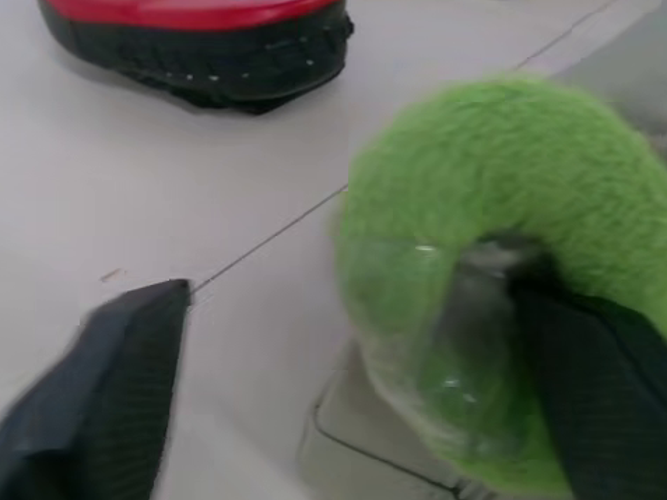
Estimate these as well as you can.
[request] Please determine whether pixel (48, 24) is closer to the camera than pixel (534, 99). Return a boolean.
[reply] false
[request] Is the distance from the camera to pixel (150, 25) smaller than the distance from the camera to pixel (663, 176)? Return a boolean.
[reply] false
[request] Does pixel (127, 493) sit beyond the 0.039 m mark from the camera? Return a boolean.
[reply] true
